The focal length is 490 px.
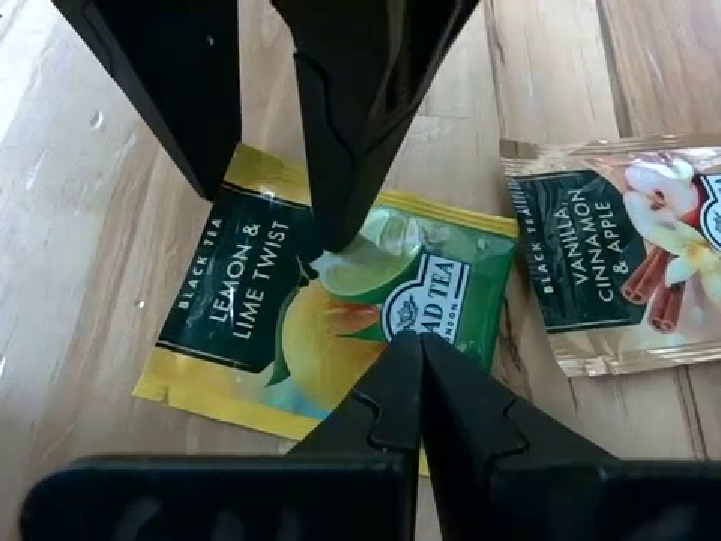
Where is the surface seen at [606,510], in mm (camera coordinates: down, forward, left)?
(18, 36, -19)

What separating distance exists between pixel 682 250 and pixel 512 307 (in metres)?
0.05

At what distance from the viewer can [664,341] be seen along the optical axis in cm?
10.9

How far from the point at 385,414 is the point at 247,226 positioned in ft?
0.22

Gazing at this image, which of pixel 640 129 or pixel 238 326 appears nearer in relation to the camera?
pixel 238 326

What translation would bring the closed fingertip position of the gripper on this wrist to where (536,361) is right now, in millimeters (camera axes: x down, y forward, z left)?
(1, 2, -26)

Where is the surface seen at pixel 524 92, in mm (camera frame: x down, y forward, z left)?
(-52, 140, -48)

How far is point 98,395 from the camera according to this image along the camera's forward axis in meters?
0.11

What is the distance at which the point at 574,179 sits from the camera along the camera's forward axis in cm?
12.6

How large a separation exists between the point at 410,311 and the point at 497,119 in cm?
6.4

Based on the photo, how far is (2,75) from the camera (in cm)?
14.3

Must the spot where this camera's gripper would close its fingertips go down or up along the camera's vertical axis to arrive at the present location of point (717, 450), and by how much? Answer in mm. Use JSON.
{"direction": "down", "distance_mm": 20}

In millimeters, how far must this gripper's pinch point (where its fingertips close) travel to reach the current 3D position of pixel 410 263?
23

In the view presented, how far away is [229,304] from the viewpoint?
0.367 ft

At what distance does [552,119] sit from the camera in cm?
13.6

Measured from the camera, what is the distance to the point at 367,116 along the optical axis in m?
0.07

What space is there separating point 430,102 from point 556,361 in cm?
7.9

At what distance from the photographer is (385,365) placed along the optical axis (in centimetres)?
8.7

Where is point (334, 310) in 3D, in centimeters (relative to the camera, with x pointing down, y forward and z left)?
(0.9, 11.1, 0.6)

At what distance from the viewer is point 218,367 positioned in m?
0.11

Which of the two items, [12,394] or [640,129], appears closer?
[12,394]

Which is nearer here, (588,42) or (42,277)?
(42,277)

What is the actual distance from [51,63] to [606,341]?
16.9 centimetres

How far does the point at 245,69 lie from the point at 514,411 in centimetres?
12.2

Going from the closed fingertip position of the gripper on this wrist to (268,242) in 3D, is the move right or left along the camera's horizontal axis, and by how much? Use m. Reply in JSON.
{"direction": "left", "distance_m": 0.037}
